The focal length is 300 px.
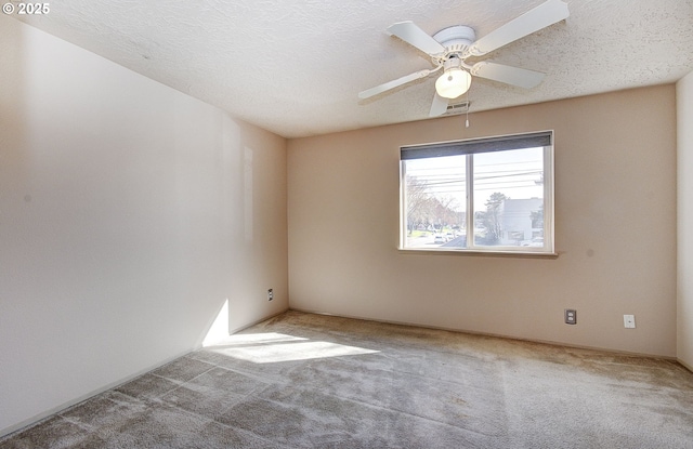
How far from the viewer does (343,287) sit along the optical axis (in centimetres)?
387

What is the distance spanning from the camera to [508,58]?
7.05 ft

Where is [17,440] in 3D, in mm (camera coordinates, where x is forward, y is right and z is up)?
(1651, -1780, -1173)

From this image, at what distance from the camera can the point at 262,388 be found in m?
2.17

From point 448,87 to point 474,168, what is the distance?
1.74 meters

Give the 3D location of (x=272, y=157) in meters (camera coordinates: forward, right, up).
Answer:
(3.89, -0.95, 0.86)

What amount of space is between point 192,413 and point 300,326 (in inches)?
66.0

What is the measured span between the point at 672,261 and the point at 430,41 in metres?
2.79

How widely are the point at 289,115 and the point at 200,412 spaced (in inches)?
107

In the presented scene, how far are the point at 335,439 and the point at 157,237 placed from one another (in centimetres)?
201

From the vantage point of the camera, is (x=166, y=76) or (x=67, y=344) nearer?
(x=67, y=344)

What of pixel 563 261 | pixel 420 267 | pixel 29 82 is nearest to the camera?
pixel 29 82

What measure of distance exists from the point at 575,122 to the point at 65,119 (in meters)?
4.01

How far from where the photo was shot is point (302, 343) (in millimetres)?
3006

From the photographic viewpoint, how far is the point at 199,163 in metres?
2.89

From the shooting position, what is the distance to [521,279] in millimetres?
3002

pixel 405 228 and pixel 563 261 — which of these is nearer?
pixel 563 261

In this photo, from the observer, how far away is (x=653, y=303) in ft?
8.50

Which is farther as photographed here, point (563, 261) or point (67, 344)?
point (563, 261)

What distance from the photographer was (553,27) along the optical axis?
1.78 meters

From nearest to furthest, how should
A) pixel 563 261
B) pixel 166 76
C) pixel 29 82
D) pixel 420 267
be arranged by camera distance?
pixel 29 82, pixel 166 76, pixel 563 261, pixel 420 267

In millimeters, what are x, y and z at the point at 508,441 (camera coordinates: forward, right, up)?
(1639, 870, -1169)

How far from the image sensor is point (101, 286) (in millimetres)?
2115
